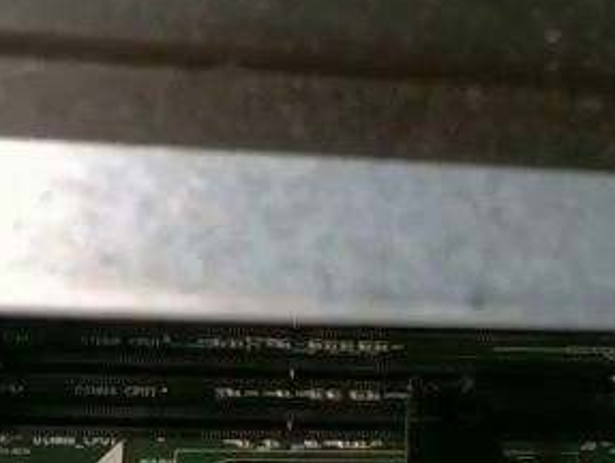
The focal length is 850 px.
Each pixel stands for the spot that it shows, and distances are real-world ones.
- line length the point at (493, 404) to the point at (339, 189): 0.16 m
- distance the point at (5, 273) to the point at (568, 176): 0.02 m
- nearer to lens (the point at (568, 176) / the point at (493, 404)): the point at (568, 176)
- d(the point at (380, 204), the point at (393, 359)): 0.15 m
- more distant: the point at (393, 359) or the point at (339, 189): the point at (393, 359)
- measured depth of the point at (5, 273): 0.04 m
- the point at (380, 204) camera range: 0.04 m
